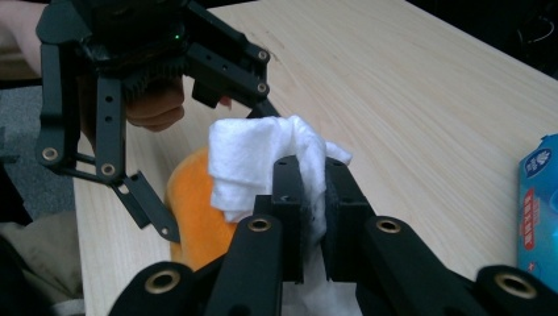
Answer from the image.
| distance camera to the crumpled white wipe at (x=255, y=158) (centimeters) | 9.9 |
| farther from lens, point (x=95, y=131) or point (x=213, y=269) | point (x=95, y=131) |
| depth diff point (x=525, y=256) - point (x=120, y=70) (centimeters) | 7.1 |
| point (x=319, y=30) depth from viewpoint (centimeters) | 46.6 |
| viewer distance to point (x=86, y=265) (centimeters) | 20.8 |
